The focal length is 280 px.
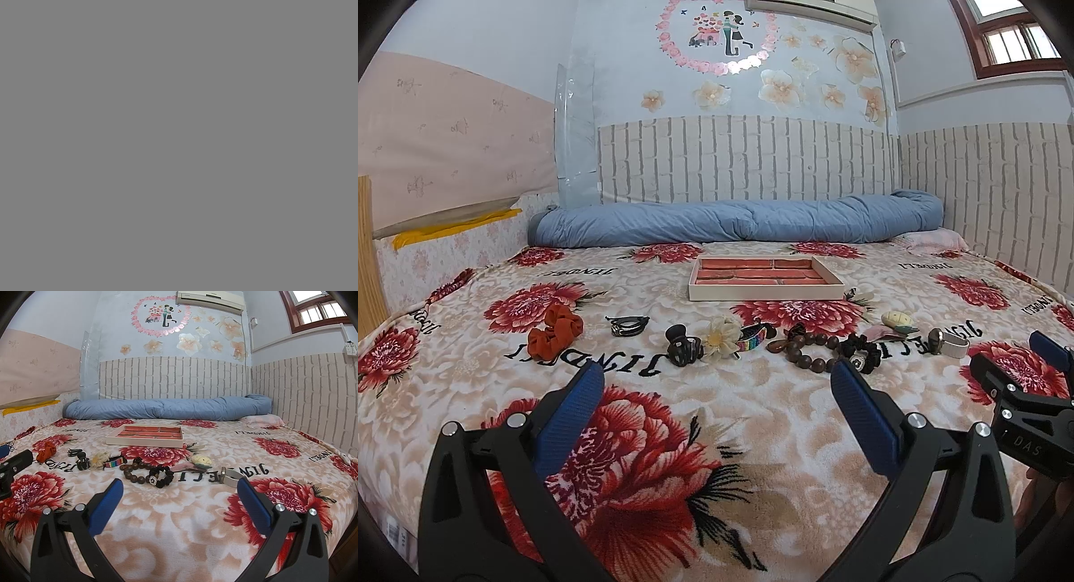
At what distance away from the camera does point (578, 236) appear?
1049 millimetres

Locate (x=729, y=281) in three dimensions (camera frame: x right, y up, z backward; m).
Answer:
(0.031, 0.009, -0.660)

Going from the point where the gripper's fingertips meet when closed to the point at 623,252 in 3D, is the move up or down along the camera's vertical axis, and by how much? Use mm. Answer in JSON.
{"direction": "up", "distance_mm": 153}

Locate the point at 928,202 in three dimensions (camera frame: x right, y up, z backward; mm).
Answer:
(1027, 397, -995)

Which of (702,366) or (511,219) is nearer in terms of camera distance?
(702,366)

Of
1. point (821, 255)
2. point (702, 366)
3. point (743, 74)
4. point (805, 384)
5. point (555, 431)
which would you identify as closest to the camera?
point (555, 431)

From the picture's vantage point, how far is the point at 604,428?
235 mm

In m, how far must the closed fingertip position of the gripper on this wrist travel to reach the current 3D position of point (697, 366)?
0.237

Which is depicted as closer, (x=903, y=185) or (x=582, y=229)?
(x=582, y=229)

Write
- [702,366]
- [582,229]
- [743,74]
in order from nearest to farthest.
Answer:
1. [702,366]
2. [582,229]
3. [743,74]

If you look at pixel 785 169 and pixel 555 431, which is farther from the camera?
pixel 785 169

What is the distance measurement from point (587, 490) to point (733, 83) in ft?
5.452

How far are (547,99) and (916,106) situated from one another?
2078mm

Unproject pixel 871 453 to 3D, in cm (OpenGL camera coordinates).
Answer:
(5.2, -5.6, -6.9)

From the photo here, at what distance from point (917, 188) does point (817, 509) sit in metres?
1.716

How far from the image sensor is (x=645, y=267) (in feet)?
2.502

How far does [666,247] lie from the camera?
3.286 feet

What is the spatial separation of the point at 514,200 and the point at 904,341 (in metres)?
1.383

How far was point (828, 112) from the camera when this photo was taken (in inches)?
50.02

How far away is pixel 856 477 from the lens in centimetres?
17.0

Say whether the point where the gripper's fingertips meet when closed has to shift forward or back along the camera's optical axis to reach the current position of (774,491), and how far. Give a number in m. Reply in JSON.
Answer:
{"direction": "forward", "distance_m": 0.041}

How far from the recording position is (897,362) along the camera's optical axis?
324 millimetres

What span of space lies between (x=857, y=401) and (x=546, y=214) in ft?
4.448

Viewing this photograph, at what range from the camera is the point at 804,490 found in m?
0.169

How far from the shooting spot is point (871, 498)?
5.75 inches

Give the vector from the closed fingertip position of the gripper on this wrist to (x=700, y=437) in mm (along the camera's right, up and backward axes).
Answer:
(-14, -109, -104)

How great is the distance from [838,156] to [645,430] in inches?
64.29
